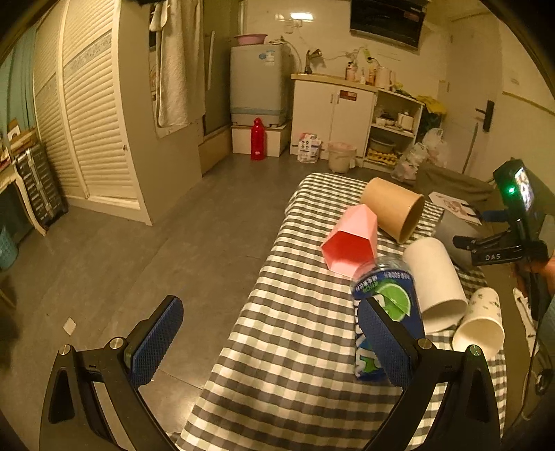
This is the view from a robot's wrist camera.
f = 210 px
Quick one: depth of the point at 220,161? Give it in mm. about 1805 millimeters
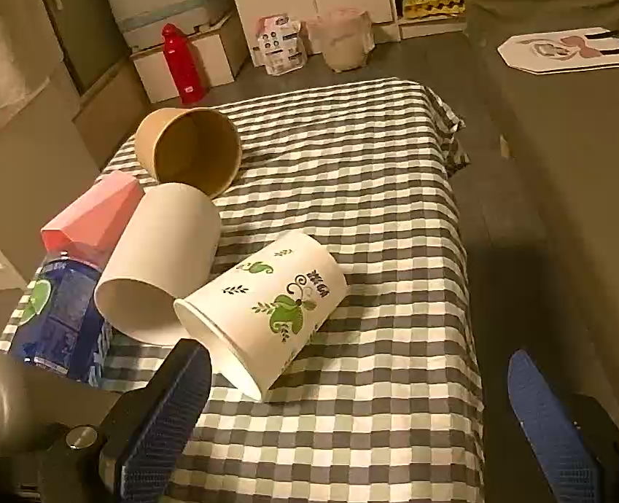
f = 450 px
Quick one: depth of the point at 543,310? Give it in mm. about 796 millimeters
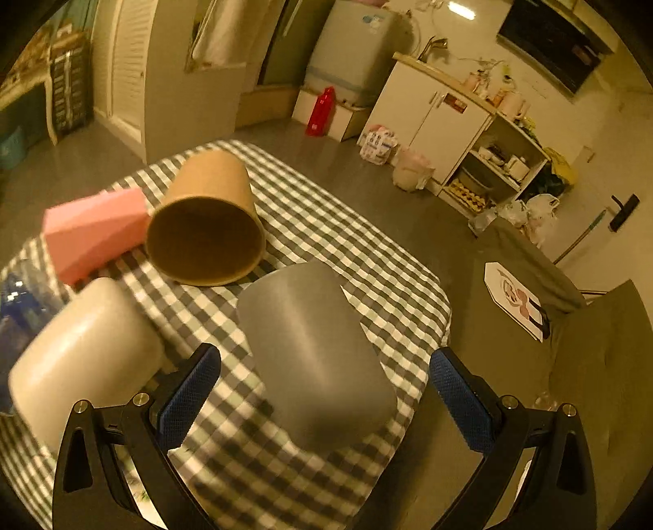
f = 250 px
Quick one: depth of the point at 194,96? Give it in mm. about 881 millimeters
